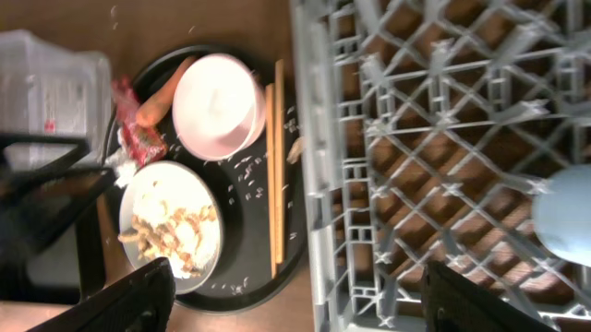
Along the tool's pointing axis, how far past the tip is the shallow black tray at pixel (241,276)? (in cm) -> Around 23.1cm
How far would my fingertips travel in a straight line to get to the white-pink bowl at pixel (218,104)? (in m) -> Around 0.340m
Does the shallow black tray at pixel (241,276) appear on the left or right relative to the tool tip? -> Left
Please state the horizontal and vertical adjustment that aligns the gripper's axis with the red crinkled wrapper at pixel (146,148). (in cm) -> 21.7cm left and 8.7cm down
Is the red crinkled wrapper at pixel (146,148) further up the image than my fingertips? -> Yes
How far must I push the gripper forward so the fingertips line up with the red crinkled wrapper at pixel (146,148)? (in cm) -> Around 33.4cm
